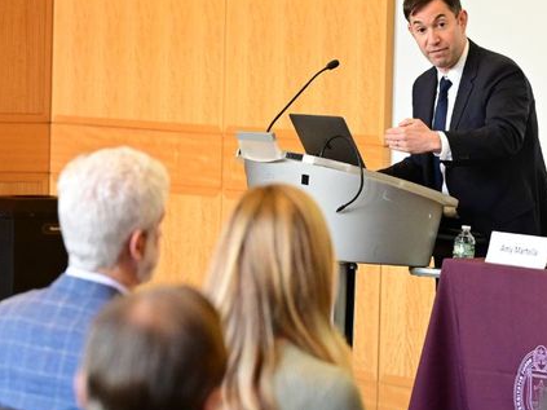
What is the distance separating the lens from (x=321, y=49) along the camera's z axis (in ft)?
45.8

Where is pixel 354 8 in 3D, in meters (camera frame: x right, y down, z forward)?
(0.37, -0.89, 13.73)

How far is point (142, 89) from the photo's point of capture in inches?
605

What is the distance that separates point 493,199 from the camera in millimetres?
10315

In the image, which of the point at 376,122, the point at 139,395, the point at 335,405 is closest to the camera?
the point at 139,395

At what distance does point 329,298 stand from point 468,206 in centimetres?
460

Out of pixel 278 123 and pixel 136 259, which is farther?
pixel 278 123

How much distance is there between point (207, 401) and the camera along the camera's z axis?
162 inches

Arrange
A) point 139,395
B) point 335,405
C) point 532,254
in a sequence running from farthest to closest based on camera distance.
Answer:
point 532,254, point 335,405, point 139,395

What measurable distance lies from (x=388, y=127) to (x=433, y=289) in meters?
0.88

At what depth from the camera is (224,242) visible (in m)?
5.88

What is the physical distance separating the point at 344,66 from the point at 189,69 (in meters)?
1.37

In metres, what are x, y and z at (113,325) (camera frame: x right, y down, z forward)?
(-0.21, 0.16, 4.04)

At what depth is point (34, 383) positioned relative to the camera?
232 inches

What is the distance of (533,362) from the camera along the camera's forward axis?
8.53m

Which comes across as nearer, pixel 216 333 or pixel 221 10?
pixel 216 333

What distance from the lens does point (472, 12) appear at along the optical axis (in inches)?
512

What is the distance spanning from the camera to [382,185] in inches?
366

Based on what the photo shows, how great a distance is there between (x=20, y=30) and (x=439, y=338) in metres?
7.46

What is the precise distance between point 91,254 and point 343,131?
3541 millimetres

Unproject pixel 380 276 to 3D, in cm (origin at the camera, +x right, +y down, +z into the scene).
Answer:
(48, 32, 1363)

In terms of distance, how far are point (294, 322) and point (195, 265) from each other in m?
9.39

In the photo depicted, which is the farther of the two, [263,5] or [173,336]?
[263,5]
